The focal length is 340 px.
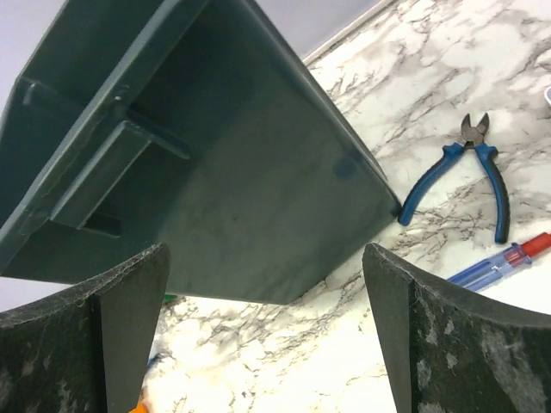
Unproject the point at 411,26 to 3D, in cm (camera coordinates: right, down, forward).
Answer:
(20.2, -27.6, 50.4)

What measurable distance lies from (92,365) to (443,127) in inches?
17.32

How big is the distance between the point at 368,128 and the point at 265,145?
29.5 cm

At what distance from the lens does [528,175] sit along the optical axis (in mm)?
342

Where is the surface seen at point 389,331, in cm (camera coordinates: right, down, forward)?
(3.8, 4.2, 11.5)

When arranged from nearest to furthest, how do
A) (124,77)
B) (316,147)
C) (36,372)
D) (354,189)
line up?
(36,372), (124,77), (316,147), (354,189)

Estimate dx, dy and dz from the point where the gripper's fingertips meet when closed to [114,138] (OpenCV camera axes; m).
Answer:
(-0.077, -0.056, 0.022)

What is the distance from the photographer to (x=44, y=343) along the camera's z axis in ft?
0.233

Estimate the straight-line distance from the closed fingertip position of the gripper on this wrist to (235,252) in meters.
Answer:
0.166

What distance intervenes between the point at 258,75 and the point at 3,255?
0.186 m

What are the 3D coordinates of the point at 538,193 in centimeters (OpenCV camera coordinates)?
(25.9, -1.6, 33.1)

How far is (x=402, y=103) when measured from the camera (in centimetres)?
46.7

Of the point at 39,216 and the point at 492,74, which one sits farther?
the point at 492,74

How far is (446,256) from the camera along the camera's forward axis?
0.364 m

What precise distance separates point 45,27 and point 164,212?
0.508 metres

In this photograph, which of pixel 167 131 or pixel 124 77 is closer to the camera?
pixel 124 77

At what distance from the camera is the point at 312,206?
31.8cm

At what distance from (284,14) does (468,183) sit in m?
0.414

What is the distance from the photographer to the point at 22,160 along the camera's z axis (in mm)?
325

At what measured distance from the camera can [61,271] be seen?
0.772ft

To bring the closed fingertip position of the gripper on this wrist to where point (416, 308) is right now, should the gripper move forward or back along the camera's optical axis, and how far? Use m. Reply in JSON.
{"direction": "back", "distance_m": 0.057}

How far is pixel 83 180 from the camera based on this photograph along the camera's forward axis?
0.180 m

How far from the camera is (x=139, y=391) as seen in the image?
119 millimetres

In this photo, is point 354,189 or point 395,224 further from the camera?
point 395,224

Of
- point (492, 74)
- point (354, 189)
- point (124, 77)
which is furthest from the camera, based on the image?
point (492, 74)

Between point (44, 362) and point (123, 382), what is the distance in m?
0.041

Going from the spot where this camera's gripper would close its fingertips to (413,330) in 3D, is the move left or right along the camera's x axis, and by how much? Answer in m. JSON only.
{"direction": "right", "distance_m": 0.044}
